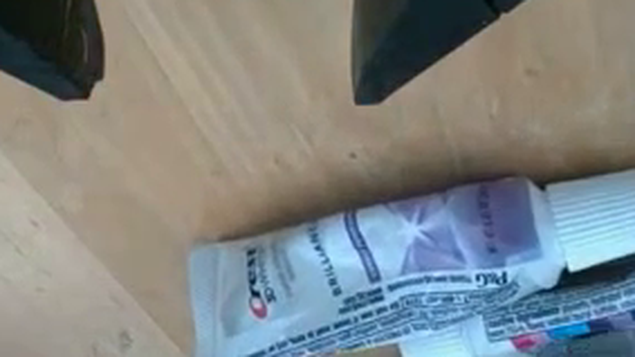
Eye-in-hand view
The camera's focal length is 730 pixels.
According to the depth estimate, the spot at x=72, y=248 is 0.189 metres from the camera.
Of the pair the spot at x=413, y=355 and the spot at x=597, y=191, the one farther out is the spot at x=413, y=355.
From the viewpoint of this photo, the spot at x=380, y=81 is 0.098 metres away.
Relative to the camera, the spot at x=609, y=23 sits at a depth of 0.121 metres.
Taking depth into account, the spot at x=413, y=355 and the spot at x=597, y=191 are 0.058 metres apart.
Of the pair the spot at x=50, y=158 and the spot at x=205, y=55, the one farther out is the spot at x=50, y=158.
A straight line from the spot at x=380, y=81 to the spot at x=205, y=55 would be 0.050 metres long.
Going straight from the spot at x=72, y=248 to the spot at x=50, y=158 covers 0.034 metres.
